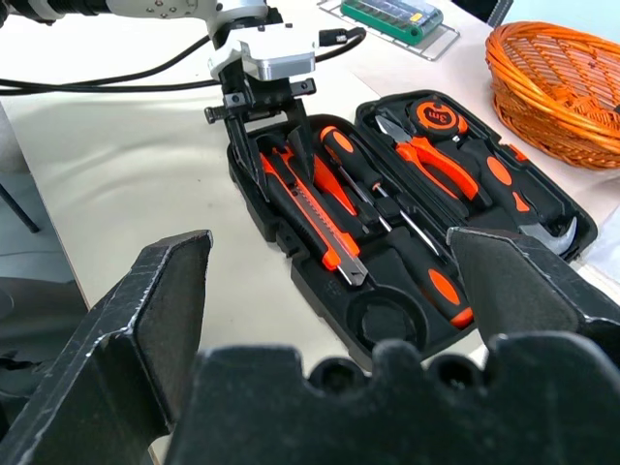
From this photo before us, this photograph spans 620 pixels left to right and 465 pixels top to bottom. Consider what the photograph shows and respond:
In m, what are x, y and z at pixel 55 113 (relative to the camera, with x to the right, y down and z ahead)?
(-0.229, -0.106, 0.348)

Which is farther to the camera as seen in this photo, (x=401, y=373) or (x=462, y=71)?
(x=462, y=71)

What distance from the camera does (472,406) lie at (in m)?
0.052

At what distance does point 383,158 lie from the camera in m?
0.356

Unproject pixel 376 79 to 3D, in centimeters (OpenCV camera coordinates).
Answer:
(9.1, -19.3, 49.3)

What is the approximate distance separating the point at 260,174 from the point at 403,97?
0.208m

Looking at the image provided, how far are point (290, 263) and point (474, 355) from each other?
0.146 meters

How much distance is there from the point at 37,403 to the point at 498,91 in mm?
515

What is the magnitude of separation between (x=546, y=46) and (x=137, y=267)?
0.637m

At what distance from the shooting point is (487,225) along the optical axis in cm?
33.0

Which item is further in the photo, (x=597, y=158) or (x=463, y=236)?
(x=597, y=158)

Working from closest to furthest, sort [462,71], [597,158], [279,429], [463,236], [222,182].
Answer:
[279,429]
[463,236]
[222,182]
[597,158]
[462,71]

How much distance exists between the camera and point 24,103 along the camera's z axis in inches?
13.74

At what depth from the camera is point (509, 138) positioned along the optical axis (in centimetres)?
45.9

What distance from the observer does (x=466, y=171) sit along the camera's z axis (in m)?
0.366

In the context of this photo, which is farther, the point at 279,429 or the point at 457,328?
the point at 457,328

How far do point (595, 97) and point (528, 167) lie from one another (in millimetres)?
239

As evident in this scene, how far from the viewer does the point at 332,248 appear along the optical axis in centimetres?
28.3

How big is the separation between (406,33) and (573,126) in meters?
0.275

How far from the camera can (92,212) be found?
11.44 inches

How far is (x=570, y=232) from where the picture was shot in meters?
0.340

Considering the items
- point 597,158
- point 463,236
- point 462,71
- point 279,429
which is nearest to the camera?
point 279,429

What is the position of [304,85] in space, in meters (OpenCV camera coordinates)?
(-0.001, -0.117, 0.311)
